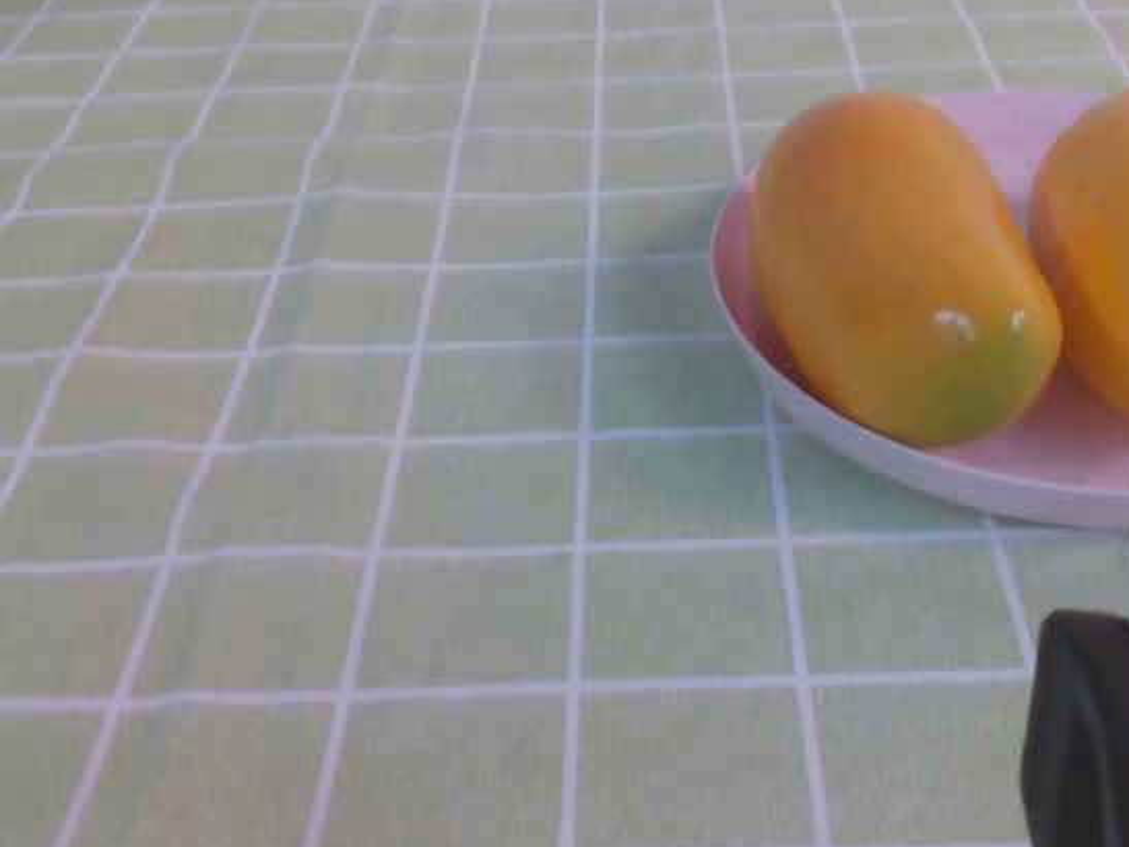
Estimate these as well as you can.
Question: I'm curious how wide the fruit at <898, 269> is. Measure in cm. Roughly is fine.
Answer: 6 centimeters

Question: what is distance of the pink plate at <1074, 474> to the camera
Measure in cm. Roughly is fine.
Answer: 30 centimeters

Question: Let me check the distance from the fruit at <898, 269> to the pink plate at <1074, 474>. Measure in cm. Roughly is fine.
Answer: 7 centimeters

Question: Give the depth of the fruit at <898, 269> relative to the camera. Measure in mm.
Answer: 276 millimeters

